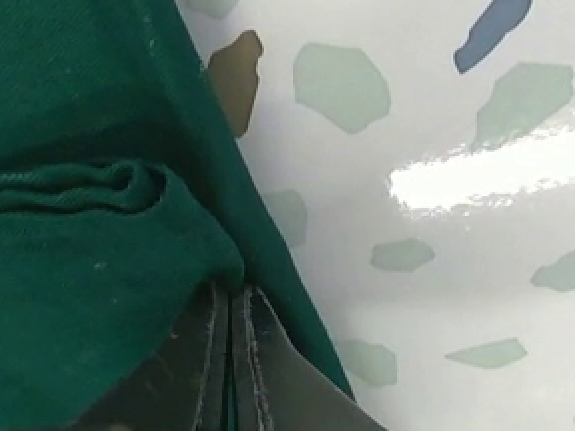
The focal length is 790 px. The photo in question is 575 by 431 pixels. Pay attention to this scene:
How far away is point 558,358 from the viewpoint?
160 mm

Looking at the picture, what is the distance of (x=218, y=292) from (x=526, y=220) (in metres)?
0.058

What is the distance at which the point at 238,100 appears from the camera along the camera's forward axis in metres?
0.139

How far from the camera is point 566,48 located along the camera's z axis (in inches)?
5.34

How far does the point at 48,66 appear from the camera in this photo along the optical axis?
0.134 metres

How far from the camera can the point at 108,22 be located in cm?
13.1

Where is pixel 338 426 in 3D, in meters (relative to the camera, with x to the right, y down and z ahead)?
(0.005, 0.022, 0.083)

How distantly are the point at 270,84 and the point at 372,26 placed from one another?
0.020m

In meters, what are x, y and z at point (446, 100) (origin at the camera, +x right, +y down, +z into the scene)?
(0.027, -0.020, 0.139)

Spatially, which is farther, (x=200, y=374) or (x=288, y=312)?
(x=288, y=312)

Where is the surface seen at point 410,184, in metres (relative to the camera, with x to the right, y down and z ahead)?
(0.022, -0.006, 0.145)

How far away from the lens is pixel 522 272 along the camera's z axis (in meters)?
0.152

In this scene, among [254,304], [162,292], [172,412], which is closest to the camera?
[172,412]

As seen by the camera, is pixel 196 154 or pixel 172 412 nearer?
pixel 172 412

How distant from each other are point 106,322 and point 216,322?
0.140ft

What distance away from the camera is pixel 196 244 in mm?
145

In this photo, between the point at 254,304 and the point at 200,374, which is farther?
the point at 254,304

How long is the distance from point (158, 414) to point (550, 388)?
0.104m

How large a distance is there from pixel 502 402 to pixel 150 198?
83 mm

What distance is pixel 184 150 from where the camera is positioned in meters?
0.139

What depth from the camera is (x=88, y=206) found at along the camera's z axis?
14.3 cm

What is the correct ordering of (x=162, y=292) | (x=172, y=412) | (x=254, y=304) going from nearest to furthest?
(x=172, y=412) < (x=254, y=304) < (x=162, y=292)

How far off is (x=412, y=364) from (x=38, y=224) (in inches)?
3.09
